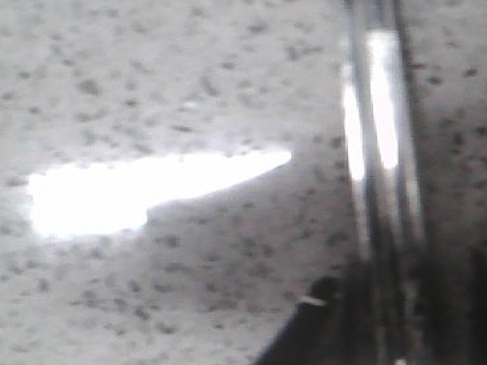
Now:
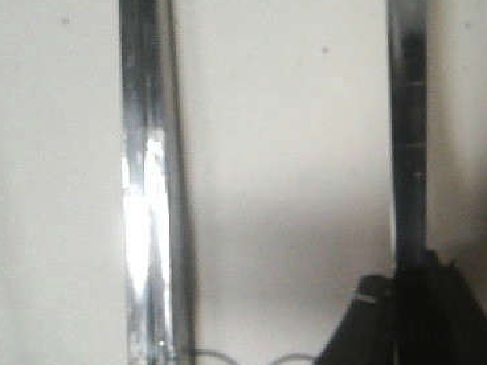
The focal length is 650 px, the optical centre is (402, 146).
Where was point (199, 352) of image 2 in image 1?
out of view
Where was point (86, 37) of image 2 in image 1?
out of view
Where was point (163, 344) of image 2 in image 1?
out of view
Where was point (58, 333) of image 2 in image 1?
out of view
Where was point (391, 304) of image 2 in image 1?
on the gripper
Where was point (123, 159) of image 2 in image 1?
out of view
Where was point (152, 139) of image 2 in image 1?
out of view
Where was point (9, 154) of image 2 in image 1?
out of view
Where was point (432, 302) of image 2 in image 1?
on the gripper
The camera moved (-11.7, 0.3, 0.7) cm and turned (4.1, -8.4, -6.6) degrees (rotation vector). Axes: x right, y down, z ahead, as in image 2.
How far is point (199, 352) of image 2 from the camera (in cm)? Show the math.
Same point in image 1: out of view, so can't triangulate
Estimated depth: about 14.2 cm
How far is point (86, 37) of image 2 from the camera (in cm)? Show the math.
Same point in image 1: out of view, so can't triangulate
Estimated depth: about 13.6 cm
